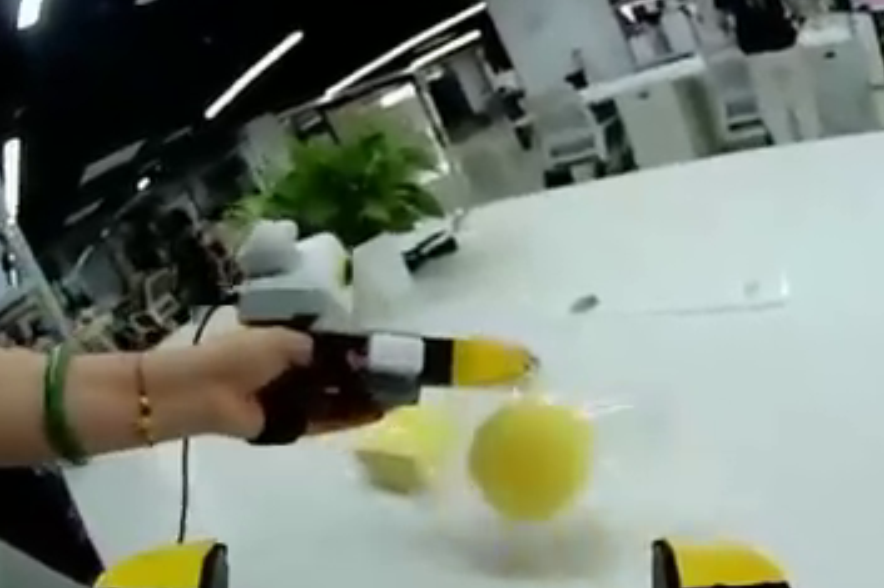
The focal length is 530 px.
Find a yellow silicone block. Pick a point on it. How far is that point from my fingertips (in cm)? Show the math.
Where the fingertips would meet: at (481, 532), depth ≈ 12.8 cm
Yellow silicone block: at (401, 451), depth ≈ 45.3 cm
Ahead = object depth - fingertip depth = 45.3 - 12.8 = 32.5 cm
Right of the fingertips ≈ -4.2 cm
Down from the fingertips ≈ 6.3 cm
Total distance = sqrt(ahead^2 + right^2 + down^2) = sqrt(32.5^2 + (-4.2)^2 + 6.3^2) = 33.4 cm
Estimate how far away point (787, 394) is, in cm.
34.9
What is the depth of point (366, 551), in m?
0.412
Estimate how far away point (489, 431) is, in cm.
33.1
